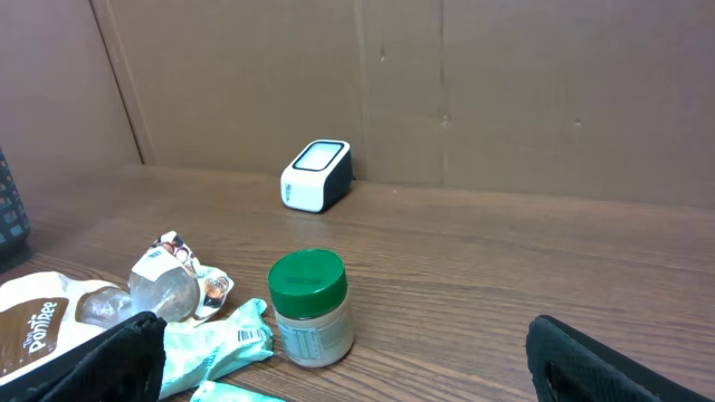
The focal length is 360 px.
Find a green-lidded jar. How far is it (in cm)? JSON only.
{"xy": [306, 275], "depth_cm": 30.4}
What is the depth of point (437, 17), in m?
0.54
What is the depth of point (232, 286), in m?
0.44
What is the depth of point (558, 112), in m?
0.52
